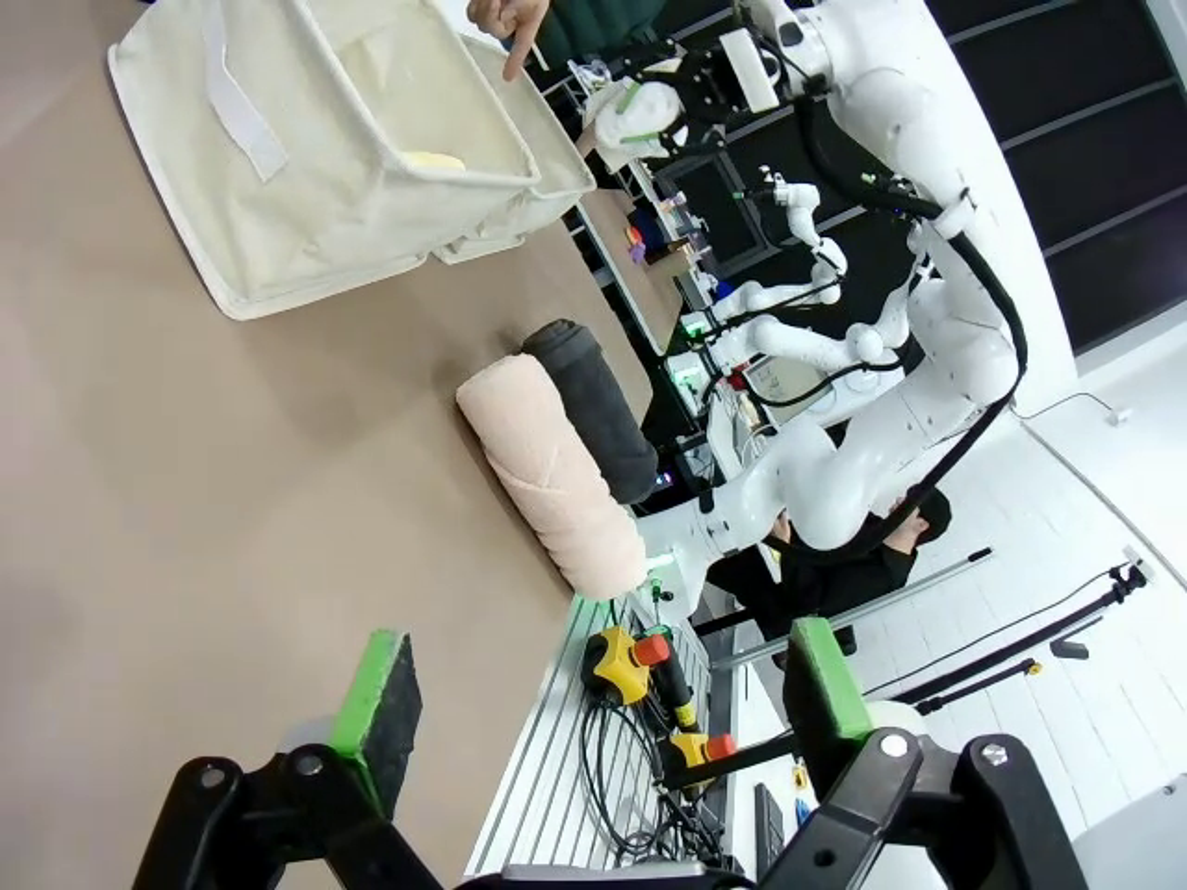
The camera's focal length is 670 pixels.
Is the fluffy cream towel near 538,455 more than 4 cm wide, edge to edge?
Yes.

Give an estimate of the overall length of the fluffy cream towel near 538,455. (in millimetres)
It comes to about 216 mm.

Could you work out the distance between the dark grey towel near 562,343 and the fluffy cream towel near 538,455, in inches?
Straight line: 7.0 in.

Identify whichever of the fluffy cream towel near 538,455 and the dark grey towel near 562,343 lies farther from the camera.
the dark grey towel

